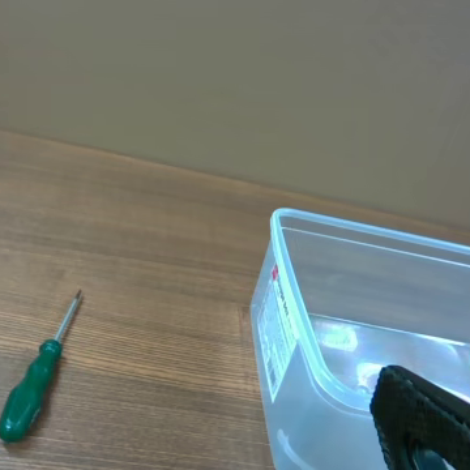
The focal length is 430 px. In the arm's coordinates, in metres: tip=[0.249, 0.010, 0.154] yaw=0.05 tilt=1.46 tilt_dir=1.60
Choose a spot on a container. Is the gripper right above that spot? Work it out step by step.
Container: at (377, 298)
Where the gripper would land: below the image
Error right in the image ≈ 0.213 m
Error up in the image ≈ 0.228 m
Image right, in the arm's axes = (cos(yaw), sin(yaw)) = (cos(0.05), sin(0.05)) = (0.999, 0.050)
Image up, in the arm's axes = (-sin(yaw), cos(yaw)) = (-0.050, 0.999)
Move = error right * image right + error up * image up = 0.213 * (0.999, 0.050) + 0.228 * (-0.050, 0.999) = (0.201, 0.238) m
Goal = tip + move = (0.249, 0.010) + (0.201, 0.238) = (0.450, 0.248) m
Distance to move = sqrt(0.201^2 + 0.238^2) = 0.312 m
Lined up (within 0.02 m)? 0.312 >= 0.02, so no
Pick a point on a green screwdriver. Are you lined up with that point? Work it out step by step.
Green screwdriver: at (24, 405)
Where the gripper would land: below the image
Error right in the image ≈ -0.057 m
Error up in the image ≈ 0.092 m
Image right, in the arm's axes = (cos(yaw), sin(yaw)) = (cos(0.05), sin(0.05)) = (0.999, 0.050)
Image up, in the arm's axes = (-sin(yaw), cos(yaw)) = (-0.050, 0.999)
Move = error right * image right + error up * image up = -0.057 * (0.999, 0.050) + 0.092 * (-0.050, 0.999) = (-0.062, 0.089) m
Goal = tip + move = (0.249, 0.010) + (-0.062, 0.089) = (0.187, 0.099) m
Distance to move = sqrt((-0.062)^2 + 0.089^2) = 0.108 m
Lined up (within 0.02 m)? 0.108 >= 0.02, so no
